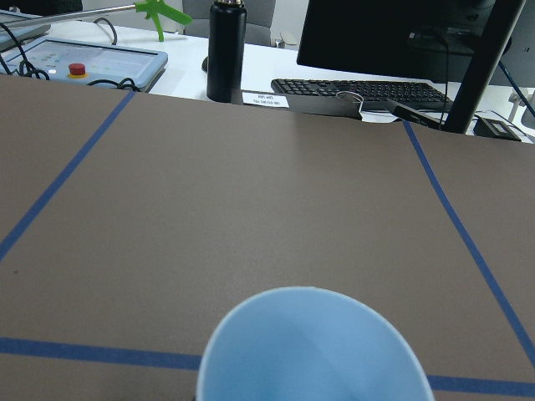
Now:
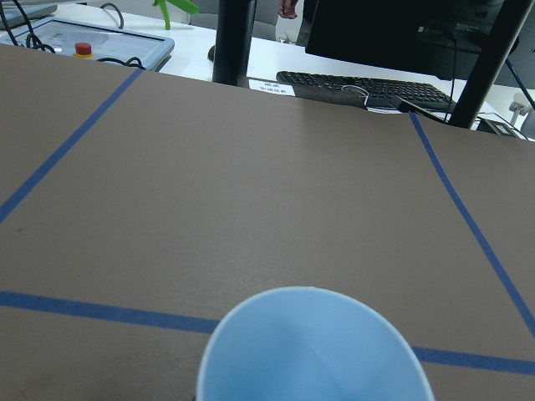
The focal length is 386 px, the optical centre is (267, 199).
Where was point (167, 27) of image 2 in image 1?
[161, 39]
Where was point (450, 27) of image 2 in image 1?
[442, 32]
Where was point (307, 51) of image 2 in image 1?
[299, 62]
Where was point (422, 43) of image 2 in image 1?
[413, 49]
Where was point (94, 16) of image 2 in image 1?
[87, 32]
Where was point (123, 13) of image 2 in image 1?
[116, 27]
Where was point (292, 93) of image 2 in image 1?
[285, 105]
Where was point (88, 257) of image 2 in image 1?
[83, 297]
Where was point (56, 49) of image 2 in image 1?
[50, 71]
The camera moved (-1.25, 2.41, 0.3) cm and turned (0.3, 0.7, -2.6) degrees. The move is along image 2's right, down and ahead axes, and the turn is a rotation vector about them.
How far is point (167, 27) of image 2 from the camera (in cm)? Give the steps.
In image 1: (161, 39)
Lens distortion: small
Corrected for the turn = (161, 39) rotated by (-0.3, -0.7, 2.6) degrees = (163, 36)
Shift in y = 36 − 27 = 9 px, too small to triangulate
Depth by eye ≈ 107.0 cm
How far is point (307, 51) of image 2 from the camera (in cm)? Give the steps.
In image 1: (299, 62)
Lens distortion: small
Corrected for the turn = (299, 62) rotated by (-0.3, -0.7, 2.6) degrees = (300, 66)
Shift in y = 66 − 51 = 15 px
Pixels from centre = 66 − 199 = -133 px
Depth = (focal length × move down − pixels from centre × move ahead) ÷ shift = (386 × 2.41 − (-133) × 0.3) ÷ 15 = (930.26 − (-39.9)) ÷ 15 = 970.16 ÷ 15 = 64.7 cm
